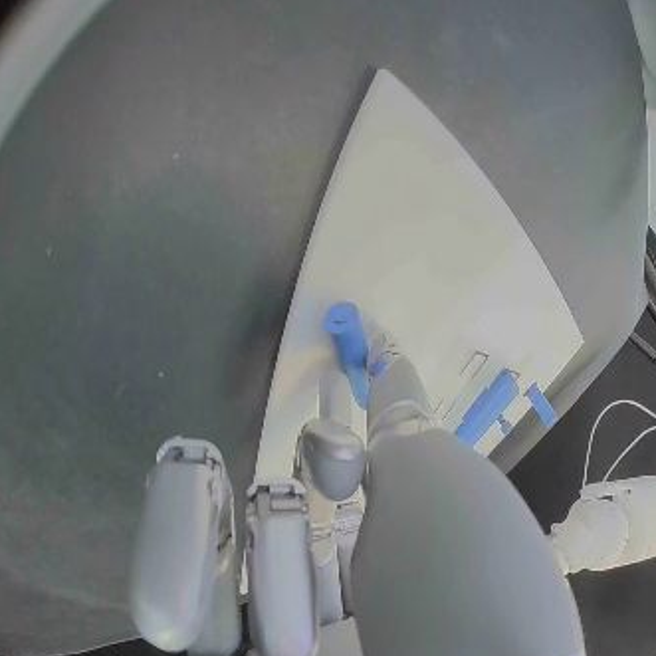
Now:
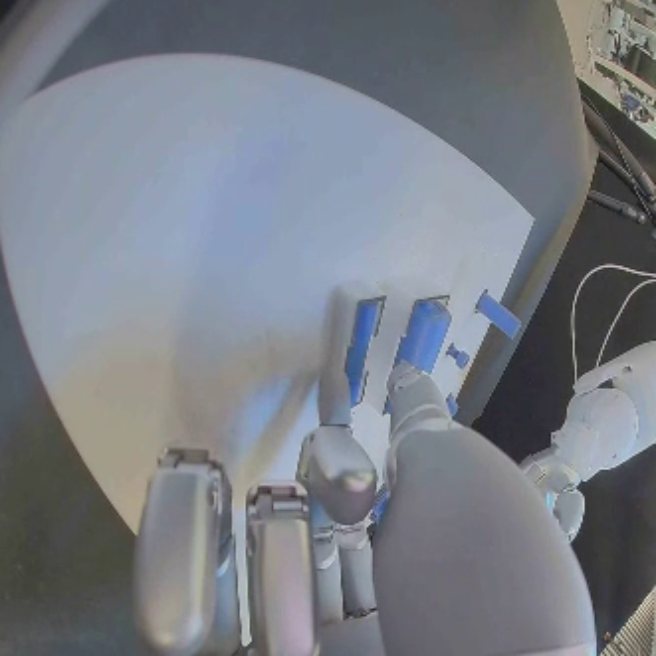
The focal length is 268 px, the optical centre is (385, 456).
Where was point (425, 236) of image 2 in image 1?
[517, 326]
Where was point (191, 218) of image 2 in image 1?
[433, 244]
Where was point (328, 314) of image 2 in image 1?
[453, 346]
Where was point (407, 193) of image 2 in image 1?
[520, 294]
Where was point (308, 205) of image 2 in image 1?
[478, 276]
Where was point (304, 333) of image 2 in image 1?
[437, 350]
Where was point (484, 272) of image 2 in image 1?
[539, 367]
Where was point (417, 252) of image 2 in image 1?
[510, 334]
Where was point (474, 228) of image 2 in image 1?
[545, 333]
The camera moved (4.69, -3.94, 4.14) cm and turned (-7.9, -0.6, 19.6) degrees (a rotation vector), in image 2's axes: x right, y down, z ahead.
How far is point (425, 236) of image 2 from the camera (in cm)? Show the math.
Match in image 1: (517, 326)
Lens distortion: too large to triangulate
Depth by eye: about 13.1 cm
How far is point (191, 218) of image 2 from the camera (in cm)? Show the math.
Match in image 1: (433, 244)
Lens distortion: too large to triangulate
Depth by eye: about 5.1 cm
